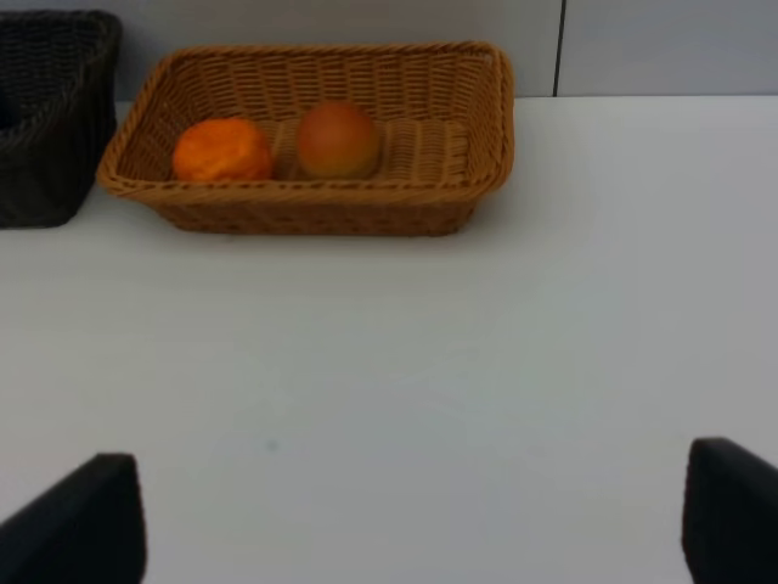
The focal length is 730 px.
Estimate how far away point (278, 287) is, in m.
0.53
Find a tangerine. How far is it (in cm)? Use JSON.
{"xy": [221, 151], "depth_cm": 53.2}
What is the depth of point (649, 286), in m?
0.50
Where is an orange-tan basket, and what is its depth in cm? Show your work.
Pixel: (305, 218)
Endpoints: (113, 138), (514, 138)
Size in the image = 514 - 113 = 401 px
Real size: about 29.3 cm
Depth = focal length * real size / size in the image = 730 * 29.3 / 401 = 53.3 cm
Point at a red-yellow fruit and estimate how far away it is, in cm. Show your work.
Pixel: (338, 139)
Endpoints: (297, 139), (381, 139)
Size in the image = 381 - 297 = 84 px
Real size: about 6.6 cm
Depth = focal length * real size / size in the image = 730 * 6.6 / 84 = 57.4 cm
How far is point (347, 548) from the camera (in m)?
0.39
